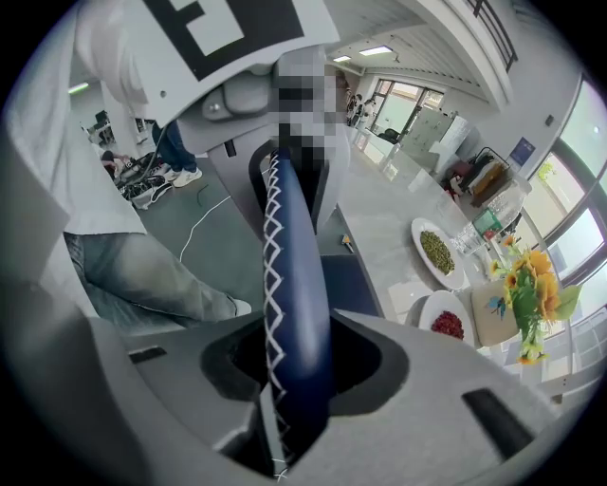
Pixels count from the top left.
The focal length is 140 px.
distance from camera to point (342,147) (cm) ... 10
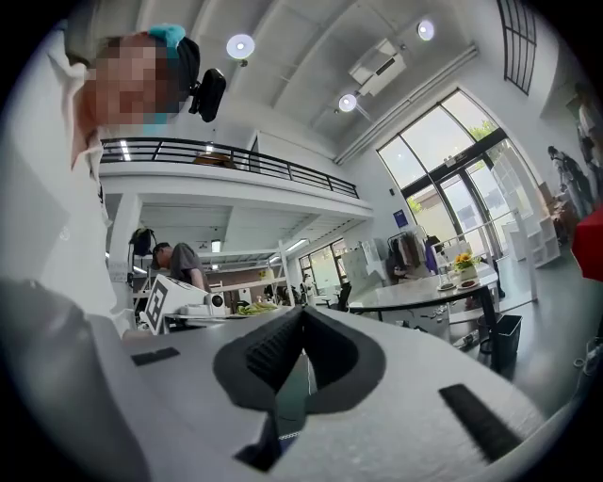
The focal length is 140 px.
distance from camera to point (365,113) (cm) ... 342
